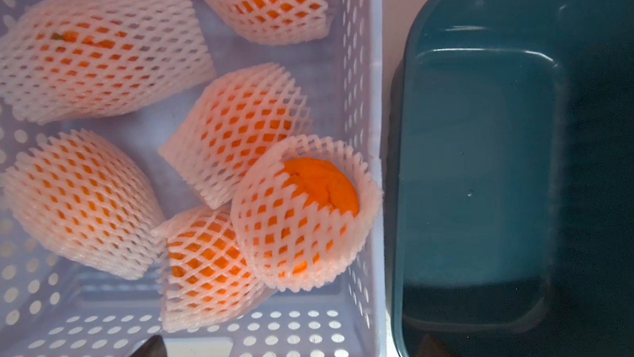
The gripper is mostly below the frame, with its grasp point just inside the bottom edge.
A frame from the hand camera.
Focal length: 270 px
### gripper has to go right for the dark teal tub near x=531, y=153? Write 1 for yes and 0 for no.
1

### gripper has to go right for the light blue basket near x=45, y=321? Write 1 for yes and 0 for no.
0

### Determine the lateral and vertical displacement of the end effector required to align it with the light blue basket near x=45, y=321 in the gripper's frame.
left: 18.8 centimetres; down: 8.1 centimetres

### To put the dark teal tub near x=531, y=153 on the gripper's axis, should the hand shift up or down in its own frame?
up

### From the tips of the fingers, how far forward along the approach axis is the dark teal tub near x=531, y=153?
14.6 centimetres

